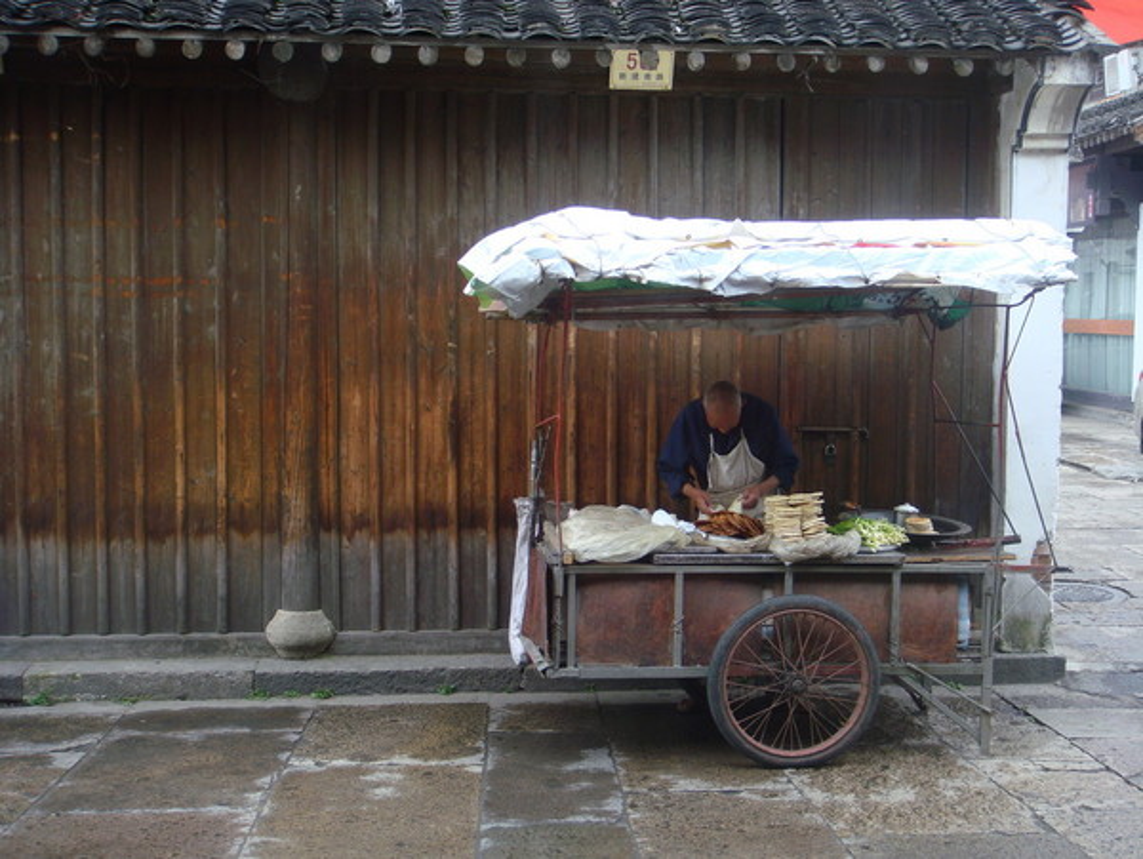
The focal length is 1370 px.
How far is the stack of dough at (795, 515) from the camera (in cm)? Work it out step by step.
Edge pixels: (763, 517), (825, 517)
Real span: about 32.0 cm
Span in the image = 825 - 763 = 62 px
Distance from the camera = focal length * real span / span in the image = 1370 * 32.0 / 62 = 707.1 cm
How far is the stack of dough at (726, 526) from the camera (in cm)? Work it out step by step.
Edge pixels: (696, 521), (764, 530)
Real span: about 37.1 cm
Span in the image = sqrt((764 - 696)^2 + (530 - 521)^2) = 69 px
Distance from the camera = focal length * real span / span in the image = 1370 * 37.1 / 69 = 736.6 cm
